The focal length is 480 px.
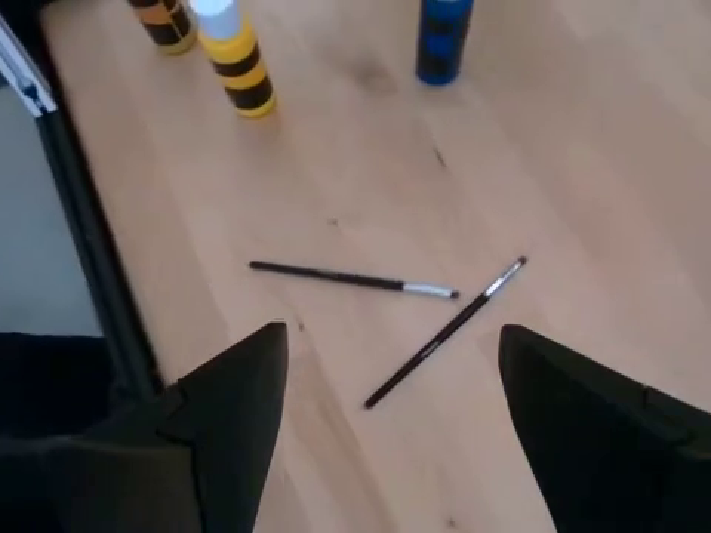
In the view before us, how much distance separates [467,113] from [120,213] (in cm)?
26.4

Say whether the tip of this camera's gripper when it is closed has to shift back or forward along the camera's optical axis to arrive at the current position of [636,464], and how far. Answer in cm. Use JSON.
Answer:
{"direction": "back", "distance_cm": 4.6}

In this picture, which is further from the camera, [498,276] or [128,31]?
[128,31]

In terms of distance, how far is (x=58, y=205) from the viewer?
35.4 cm

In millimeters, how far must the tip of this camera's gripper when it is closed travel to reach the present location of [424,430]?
204

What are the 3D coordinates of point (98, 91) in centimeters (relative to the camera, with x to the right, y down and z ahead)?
(-20.6, -14.1, 38.1)

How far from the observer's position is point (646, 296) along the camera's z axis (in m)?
0.307

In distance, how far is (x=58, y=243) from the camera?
13.60 inches

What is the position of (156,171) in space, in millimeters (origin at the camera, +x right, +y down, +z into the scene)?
(-149, -71, 357)

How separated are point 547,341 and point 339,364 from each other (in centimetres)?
22.3

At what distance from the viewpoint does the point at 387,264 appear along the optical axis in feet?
1.064

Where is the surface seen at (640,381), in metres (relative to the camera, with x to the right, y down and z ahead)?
(0.174, 0.070, 0.293)

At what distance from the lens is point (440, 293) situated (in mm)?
315

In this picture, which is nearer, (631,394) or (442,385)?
(631,394)

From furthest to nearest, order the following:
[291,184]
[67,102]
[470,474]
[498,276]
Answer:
[67,102]
[291,184]
[498,276]
[470,474]

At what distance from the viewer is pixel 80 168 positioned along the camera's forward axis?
36.1 centimetres

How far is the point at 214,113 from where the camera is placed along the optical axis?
367 millimetres

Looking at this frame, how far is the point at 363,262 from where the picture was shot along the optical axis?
326 millimetres

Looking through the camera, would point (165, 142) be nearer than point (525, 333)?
No

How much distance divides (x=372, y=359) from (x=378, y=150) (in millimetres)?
149

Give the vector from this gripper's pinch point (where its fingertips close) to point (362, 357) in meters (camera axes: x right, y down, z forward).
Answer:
(-0.006, 0.040, 0.199)

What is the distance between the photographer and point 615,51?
36.0cm

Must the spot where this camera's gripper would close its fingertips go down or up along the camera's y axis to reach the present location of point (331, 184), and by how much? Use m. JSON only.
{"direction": "up", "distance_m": 0.076}

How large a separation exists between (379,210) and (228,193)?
4.34 inches

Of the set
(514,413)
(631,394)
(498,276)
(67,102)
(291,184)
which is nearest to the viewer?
(631,394)

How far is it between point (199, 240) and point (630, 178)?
0.303 meters
